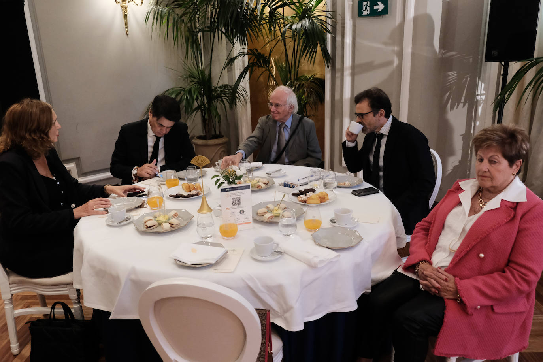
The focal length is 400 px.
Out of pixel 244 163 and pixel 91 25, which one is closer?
pixel 244 163

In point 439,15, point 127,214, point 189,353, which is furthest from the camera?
point 439,15

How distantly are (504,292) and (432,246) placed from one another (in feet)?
1.19

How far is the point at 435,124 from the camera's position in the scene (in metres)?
4.02

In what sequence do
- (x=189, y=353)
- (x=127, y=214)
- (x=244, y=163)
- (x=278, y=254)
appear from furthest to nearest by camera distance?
(x=244, y=163) > (x=127, y=214) > (x=278, y=254) > (x=189, y=353)

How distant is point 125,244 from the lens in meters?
1.71

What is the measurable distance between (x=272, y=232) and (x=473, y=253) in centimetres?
83

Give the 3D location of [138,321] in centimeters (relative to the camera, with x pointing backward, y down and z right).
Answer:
(-173, 60, -57)

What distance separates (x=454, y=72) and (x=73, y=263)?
362 centimetres

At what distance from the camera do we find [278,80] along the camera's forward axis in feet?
18.0

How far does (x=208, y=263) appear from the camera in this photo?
4.90 feet

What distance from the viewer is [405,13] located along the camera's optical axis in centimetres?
373

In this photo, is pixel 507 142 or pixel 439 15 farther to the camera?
pixel 439 15

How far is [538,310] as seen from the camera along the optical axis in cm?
247

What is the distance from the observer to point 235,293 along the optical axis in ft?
3.69

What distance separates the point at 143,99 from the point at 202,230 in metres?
3.26

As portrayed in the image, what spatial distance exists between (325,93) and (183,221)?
291 cm

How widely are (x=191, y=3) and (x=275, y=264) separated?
3.64 meters

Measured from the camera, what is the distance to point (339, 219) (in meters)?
1.82

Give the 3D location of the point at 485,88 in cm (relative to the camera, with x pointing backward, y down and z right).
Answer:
(-385, -88, 203)

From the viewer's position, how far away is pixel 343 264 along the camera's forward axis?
157 centimetres

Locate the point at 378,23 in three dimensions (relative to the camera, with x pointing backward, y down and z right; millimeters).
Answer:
(-3883, -1513, 1023)

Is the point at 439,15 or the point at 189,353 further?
the point at 439,15
